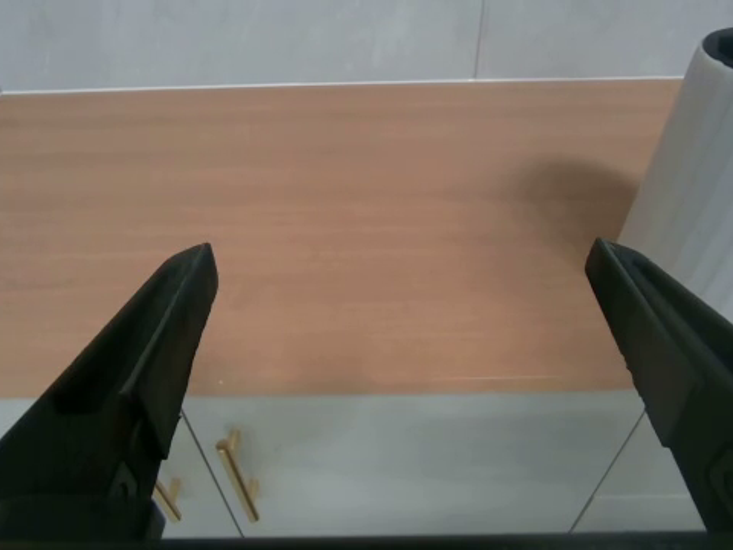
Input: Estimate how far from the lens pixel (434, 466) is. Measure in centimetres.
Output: 48.8 centimetres.
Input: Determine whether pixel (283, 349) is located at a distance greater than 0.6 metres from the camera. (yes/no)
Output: No.
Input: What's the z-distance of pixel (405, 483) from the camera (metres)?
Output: 0.516 metres.
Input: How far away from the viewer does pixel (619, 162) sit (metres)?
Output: 0.616 metres.
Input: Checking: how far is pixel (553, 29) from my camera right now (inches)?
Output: 30.4 inches.
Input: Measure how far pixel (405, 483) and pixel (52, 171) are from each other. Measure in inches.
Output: 22.3 inches.
